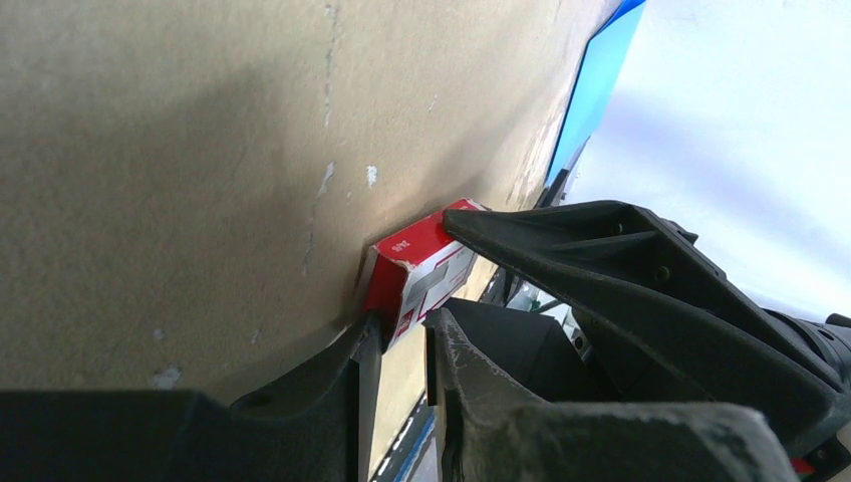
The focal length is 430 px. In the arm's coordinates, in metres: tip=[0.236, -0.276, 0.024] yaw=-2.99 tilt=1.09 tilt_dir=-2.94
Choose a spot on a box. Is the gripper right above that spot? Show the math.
Box: pixel (417, 263)
Spot straight below the gripper: (403, 315)
Offset right in the picture ≈ 0.008 m
Offset up in the picture ≈ 0.019 m
Picture right, in the arm's axes = (cos(yaw), sin(yaw)) = (cos(-2.99), sin(-2.99)) = (-0.989, -0.151)
Picture up, in the arm's axes = (-sin(yaw), cos(yaw)) = (0.151, -0.989)
Move = offset right · picture right + offset up · picture up = 0.008 · (-0.989, -0.151) + 0.019 · (0.151, -0.989) = (-0.005, -0.020) m
New position = tip + move = (0.236, -0.276) + (-0.005, -0.020) = (0.231, -0.296) m
Length of the move = √((-0.005)² + (-0.020)²) = 0.021 m
Lined up (within 0.02 m)? 0.021 ≥ 0.02, so no
